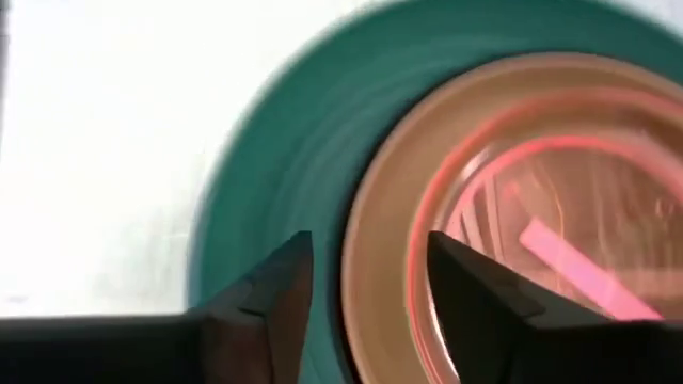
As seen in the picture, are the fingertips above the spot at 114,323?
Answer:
yes
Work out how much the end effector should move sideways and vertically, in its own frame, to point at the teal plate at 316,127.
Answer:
2.2 centimeters left / 2.9 centimeters up
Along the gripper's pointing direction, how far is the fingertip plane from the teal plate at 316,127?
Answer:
6.0 centimeters
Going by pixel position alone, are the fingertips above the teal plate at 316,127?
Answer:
no
